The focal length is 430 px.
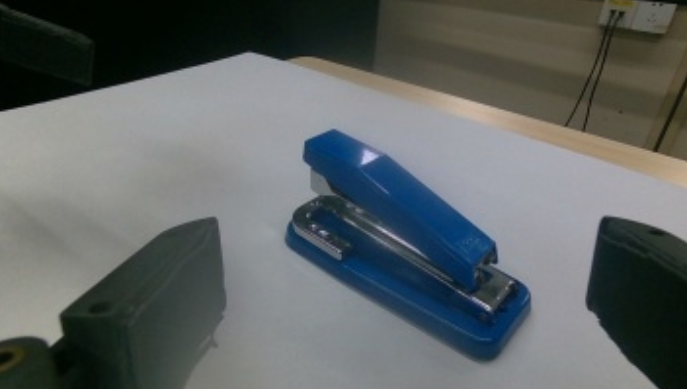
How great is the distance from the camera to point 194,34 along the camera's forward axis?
0.86 m

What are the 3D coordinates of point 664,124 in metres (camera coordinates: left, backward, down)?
(-0.938, -1.183, -0.206)

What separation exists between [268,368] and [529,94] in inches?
55.43

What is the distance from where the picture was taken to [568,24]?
1.22 meters

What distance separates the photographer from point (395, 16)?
1556mm

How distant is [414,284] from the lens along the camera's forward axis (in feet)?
0.66

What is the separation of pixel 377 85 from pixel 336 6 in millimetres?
685

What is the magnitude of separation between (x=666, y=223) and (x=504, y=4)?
1.25 metres

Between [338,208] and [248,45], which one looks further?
[248,45]

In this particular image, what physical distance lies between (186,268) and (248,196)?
214mm

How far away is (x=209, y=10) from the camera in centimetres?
86.1

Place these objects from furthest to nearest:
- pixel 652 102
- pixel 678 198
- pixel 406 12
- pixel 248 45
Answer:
pixel 406 12 → pixel 652 102 → pixel 248 45 → pixel 678 198

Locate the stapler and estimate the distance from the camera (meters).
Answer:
(404, 233), 0.197 meters

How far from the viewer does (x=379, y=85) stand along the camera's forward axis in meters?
0.54

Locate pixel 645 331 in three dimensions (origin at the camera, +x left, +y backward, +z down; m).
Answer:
(-0.053, -0.070, 0.024)

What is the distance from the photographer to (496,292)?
0.19 meters

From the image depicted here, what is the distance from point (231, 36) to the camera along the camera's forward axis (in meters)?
0.91

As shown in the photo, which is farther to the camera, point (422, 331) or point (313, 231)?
point (313, 231)
